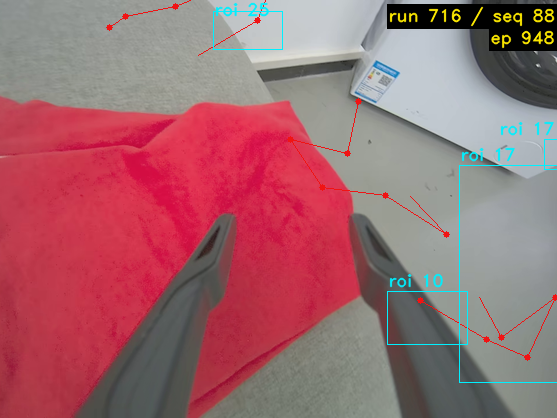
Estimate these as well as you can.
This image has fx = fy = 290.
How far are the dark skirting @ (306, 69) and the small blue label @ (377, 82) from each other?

Somewhere around 217 millimeters.

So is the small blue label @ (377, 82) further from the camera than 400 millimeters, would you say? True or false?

true

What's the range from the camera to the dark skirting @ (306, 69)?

834 millimeters or so.

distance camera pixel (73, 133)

It's 165 millimeters away.

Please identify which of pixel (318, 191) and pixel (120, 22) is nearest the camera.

The closer one is pixel (318, 191).

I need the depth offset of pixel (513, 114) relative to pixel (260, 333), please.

About 639 millimeters.

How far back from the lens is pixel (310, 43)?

Roughly 736 millimeters.

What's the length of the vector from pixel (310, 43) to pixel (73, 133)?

That's roughly 720 millimeters.

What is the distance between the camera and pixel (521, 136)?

I'd estimate 840 millimeters.

